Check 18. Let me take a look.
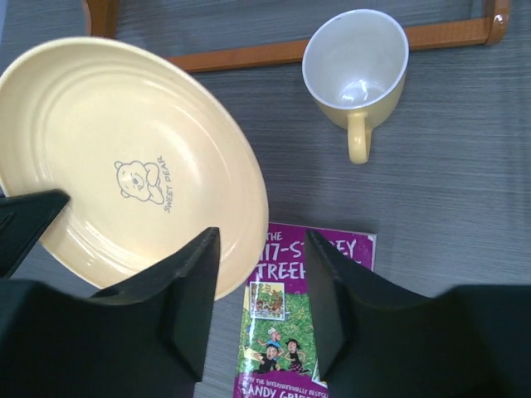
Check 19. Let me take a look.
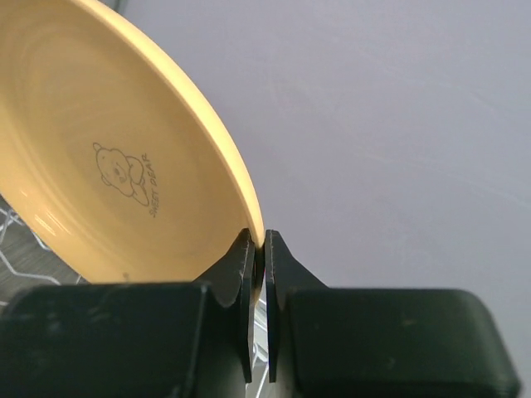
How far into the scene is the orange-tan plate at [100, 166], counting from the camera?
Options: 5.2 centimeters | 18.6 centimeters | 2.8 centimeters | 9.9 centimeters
18.6 centimeters

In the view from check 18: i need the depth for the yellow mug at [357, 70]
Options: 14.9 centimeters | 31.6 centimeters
31.6 centimeters

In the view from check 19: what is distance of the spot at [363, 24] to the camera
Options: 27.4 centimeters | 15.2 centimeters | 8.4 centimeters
27.4 centimeters

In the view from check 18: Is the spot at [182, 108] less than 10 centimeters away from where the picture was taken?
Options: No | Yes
No

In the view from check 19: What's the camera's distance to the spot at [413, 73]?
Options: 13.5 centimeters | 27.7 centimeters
27.7 centimeters

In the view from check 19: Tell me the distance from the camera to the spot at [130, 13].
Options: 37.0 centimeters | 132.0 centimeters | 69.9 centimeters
37.0 centimeters

